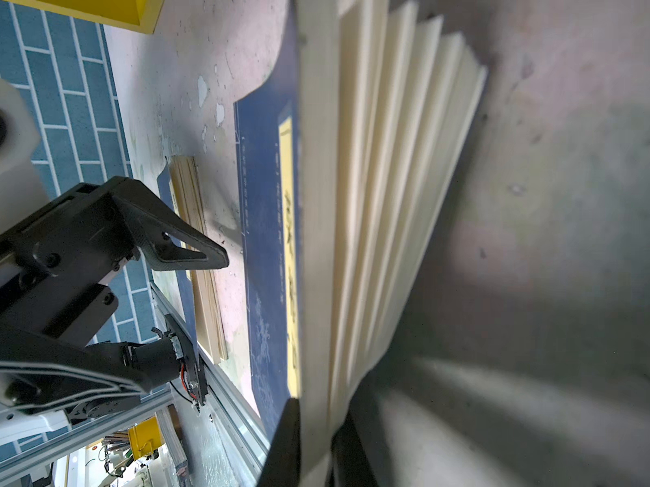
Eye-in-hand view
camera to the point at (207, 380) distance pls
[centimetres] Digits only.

34.3

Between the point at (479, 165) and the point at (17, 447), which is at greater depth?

point at (17, 447)

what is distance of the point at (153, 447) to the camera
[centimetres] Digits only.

76.5

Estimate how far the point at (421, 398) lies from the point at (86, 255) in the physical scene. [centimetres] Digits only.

17.5

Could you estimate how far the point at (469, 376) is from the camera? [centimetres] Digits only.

8.1

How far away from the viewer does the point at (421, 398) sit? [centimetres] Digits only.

9.6

